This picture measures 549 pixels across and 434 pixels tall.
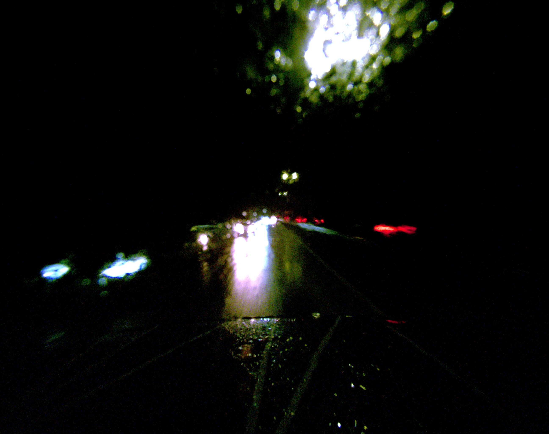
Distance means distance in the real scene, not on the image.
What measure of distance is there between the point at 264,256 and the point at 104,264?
17.6 ft

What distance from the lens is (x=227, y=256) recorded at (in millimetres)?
8772

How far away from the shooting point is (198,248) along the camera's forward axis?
22.6 feet

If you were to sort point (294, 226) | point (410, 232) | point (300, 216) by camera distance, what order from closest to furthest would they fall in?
1. point (410, 232)
2. point (294, 226)
3. point (300, 216)

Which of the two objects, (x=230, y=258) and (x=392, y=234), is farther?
(x=392, y=234)

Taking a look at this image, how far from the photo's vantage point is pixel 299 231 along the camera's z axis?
1998 cm

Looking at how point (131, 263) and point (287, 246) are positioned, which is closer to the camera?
point (131, 263)

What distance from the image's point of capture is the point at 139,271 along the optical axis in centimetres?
405

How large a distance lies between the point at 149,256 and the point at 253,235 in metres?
13.7

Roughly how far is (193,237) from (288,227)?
22624mm

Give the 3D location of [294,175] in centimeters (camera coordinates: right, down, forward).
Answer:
(394, -900, 3999)

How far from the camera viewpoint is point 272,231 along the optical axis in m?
22.6

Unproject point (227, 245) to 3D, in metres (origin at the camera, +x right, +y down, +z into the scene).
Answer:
(-2.95, 1.66, 11.90)

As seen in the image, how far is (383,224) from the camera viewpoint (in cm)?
1082

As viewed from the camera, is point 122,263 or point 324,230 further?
point 324,230

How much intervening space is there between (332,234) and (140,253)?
27.7ft

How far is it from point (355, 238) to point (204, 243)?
19.6 feet

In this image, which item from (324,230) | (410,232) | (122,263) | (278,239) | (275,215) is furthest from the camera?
(275,215)

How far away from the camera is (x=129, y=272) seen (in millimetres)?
3811

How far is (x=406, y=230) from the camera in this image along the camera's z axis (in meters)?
9.09

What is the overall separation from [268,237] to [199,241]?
30.3 feet

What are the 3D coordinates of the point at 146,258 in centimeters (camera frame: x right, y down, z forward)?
(-290, 89, 435)

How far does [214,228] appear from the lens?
102 feet
